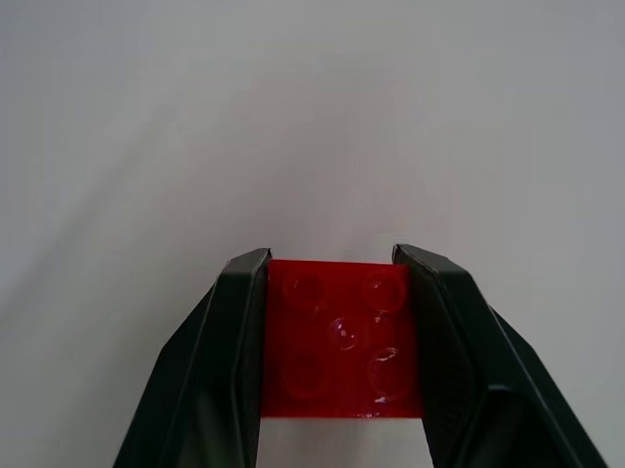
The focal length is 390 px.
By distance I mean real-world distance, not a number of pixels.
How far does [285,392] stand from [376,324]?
0.022 m

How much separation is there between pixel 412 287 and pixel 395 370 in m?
0.017

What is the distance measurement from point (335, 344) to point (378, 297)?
1.3cm

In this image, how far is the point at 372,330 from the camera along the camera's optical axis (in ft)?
0.255

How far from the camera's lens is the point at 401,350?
0.077 m

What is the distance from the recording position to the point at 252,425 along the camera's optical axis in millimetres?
64

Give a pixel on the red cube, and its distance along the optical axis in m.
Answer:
(339, 338), 0.077 m

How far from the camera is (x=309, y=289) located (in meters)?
0.080

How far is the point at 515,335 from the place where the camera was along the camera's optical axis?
0.210ft

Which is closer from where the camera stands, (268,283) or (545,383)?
(545,383)

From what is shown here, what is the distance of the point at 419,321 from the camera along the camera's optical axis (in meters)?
0.077

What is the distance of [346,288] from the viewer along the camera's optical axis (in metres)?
0.080

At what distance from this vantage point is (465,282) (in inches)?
2.76

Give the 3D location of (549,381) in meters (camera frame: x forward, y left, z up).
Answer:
(0.061, -0.037, -0.023)

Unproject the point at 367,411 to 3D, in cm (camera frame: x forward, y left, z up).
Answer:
(7.3, -1.0, -3.3)

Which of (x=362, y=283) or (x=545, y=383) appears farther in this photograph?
(x=362, y=283)
